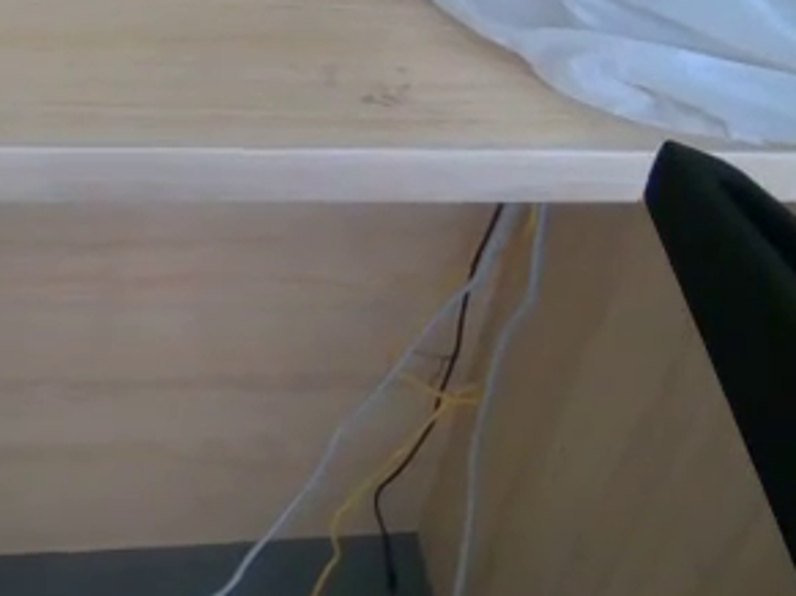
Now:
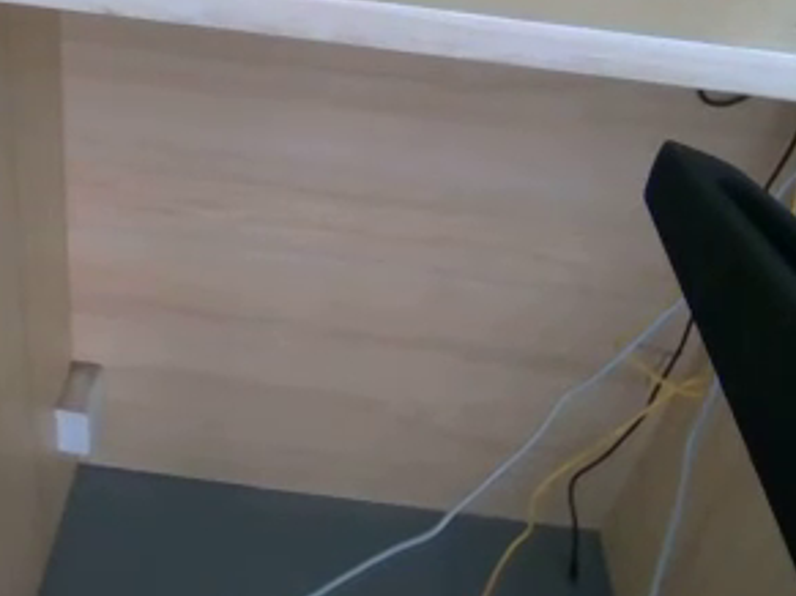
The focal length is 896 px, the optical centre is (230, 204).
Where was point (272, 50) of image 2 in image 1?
out of view
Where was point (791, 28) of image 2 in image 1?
[352, 103]
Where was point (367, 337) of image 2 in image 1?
[138, 384]
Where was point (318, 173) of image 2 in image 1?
[44, 225]
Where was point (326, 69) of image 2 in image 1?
hidden
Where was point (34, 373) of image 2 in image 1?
out of view
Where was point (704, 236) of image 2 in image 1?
on the gripper
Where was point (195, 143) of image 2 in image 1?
out of view
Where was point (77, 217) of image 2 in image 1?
out of view
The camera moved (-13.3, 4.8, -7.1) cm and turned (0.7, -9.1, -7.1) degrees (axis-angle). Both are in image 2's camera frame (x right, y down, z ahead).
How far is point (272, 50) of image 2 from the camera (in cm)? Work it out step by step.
In image 1: out of view, so can't triangulate
Estimated depth ~ 84.8 cm
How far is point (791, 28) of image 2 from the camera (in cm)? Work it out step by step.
In image 1: (352, 103)
Lens distortion: too large to triangulate
Estimated depth ~ 34.3 cm
